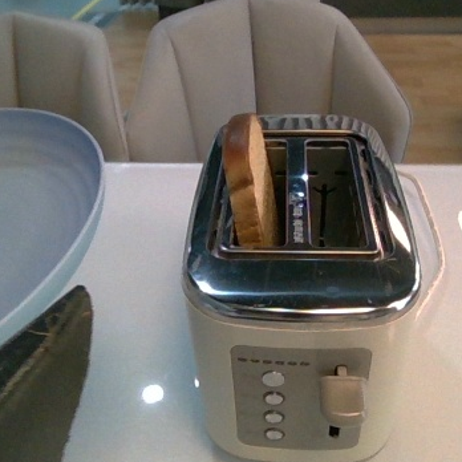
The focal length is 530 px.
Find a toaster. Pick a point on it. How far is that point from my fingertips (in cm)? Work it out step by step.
Where the fingertips would meet: pixel (293, 309), depth: about 10.0 cm
Toaster: pixel (300, 320), depth: about 30.3 cm
Ahead = object depth - fingertip depth = 30.3 - 10.0 = 20.3 cm
Right of the fingertips: about 2.0 cm
Down from the fingertips: about 5.2 cm
Total distance = sqrt(ahead^2 + right^2 + down^2) = sqrt(20.3^2 + 2.0^2 + 5.2^2) = 21.1 cm
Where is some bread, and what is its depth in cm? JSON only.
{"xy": [244, 163], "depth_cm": 35.8}
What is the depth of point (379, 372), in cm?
32.7
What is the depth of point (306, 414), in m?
0.347
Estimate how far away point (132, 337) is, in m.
0.526
